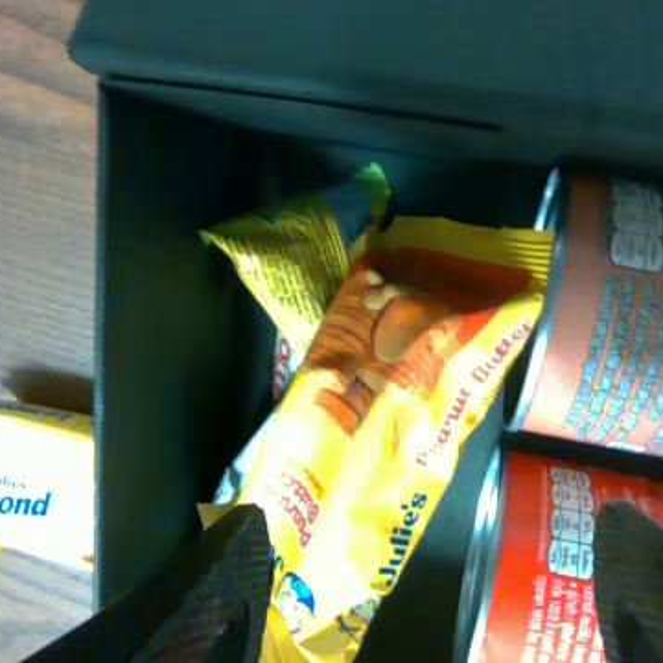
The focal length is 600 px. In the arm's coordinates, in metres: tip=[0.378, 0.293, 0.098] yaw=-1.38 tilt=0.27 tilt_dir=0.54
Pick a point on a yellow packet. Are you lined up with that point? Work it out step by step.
Yellow packet: pixel (431, 319)
Where the gripper would land: (441, 447)
Error right in the picture ≈ -0.003 m
Error up in the picture ≈ 0.029 m
Picture right, in the arm's axes = (cos(yaw), sin(yaw)) = (cos(-1.38), sin(-1.38)) = (0.190, -0.982)
Picture up, in the arm's axes = (-sin(yaw), cos(yaw)) = (0.982, 0.190)
Move = error right * picture right + error up * picture up = -0.003 * (0.190, -0.982) + 0.029 * (0.982, 0.190) = (0.028, 0.008) m
New position = tip + move = (0.378, 0.293) + (0.028, 0.008) = (0.406, 0.301) m
Distance to move = sqrt(0.028^2 + 0.008^2) = 0.029 m
Lined up (within 0.02 m)? 0.029 >= 0.02, so no
